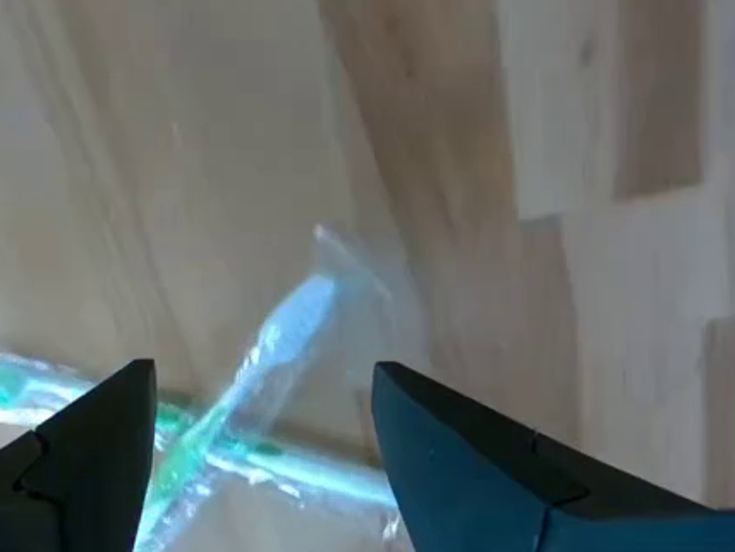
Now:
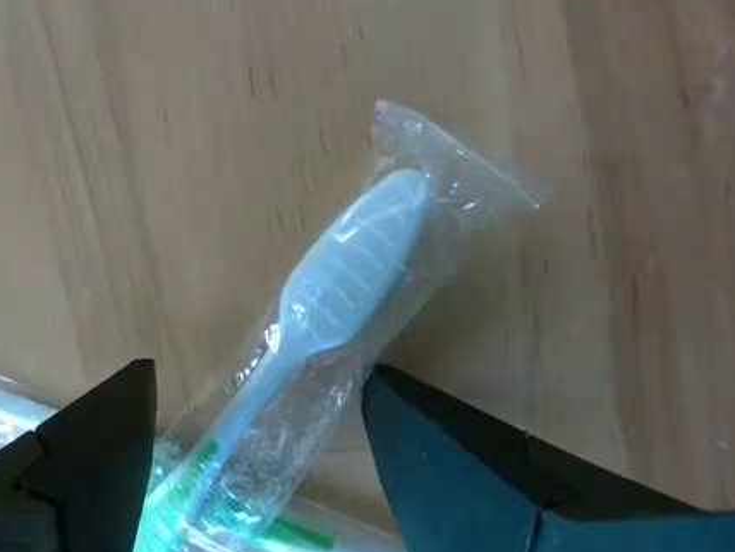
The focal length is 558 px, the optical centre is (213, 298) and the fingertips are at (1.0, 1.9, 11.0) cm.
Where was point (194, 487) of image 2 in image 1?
[211, 430]
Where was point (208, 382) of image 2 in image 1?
[215, 376]
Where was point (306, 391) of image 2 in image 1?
[273, 380]
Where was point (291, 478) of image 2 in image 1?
[267, 422]
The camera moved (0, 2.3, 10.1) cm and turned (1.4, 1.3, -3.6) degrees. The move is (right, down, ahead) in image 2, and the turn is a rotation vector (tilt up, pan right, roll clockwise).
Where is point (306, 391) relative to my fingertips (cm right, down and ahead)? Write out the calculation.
In image 1: (273, 380)
Lens distortion: small
With the camera's turn undone = (273, 380) rotated by (-1.4, -1.3, 3.6) degrees = (255, 397)
Shift in x = 255 - 306 = -51 px
Pixels from centre = 255 - 213 = 42 px
Depth = (focal length * move right - pixels from centre * move ahead) / shift = (558 * 0 - 42 * 10.1) / (-51) = (0 - 424.2) / (-51) = -424.2 / (-51) = 8.3 cm
Right of the camera = (x - centre x) * depth / focal length = (306 - 213) * 8.3 / 558 = 1.4 cm
Down from the camera = (y - centre y) * depth / focal length = (391 - 298) * 8.3 / 558 = 1.4 cm
From the fingertips = (right, down, depth) - fingertips = (1.4, 1.4, 8.3) - (1.0, 1.9, 11.0) = (0.4, -0.5, -2.7) cm
Would closing now pinch that exact spot? maybe
